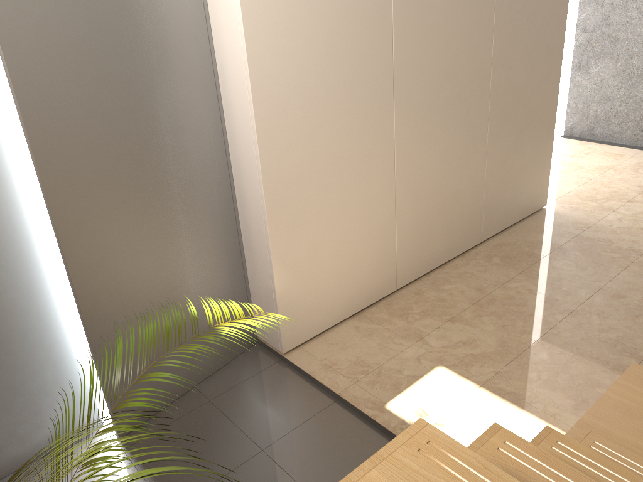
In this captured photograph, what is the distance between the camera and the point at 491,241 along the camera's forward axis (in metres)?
3.58

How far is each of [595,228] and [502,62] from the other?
131 centimetres

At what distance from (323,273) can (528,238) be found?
1613mm

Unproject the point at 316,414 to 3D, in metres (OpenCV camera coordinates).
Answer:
(-0.02, 0.72, 2.32)

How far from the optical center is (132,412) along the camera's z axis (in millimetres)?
2294

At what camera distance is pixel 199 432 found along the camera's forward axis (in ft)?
7.47

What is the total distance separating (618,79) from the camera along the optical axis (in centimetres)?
505

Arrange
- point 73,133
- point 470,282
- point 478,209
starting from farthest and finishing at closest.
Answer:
point 478,209 → point 470,282 → point 73,133

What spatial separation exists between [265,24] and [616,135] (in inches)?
171

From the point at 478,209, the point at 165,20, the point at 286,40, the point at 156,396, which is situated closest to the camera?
the point at 165,20

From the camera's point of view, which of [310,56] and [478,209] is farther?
[478,209]

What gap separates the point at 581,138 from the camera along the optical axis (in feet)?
18.0

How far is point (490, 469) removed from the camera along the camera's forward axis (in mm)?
876

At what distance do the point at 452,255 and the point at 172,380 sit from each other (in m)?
1.80

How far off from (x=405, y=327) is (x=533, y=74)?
1797 millimetres

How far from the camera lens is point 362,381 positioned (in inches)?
96.3

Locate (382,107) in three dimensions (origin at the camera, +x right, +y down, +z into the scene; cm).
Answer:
(28, -63, 261)

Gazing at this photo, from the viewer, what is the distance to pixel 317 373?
252 cm

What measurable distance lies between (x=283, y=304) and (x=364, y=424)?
25.3 inches

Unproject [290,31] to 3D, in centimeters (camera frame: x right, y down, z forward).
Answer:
(-12, -81, 216)

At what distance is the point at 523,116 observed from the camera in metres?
3.46

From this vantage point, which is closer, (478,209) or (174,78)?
(174,78)

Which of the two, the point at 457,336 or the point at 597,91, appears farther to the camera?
the point at 597,91
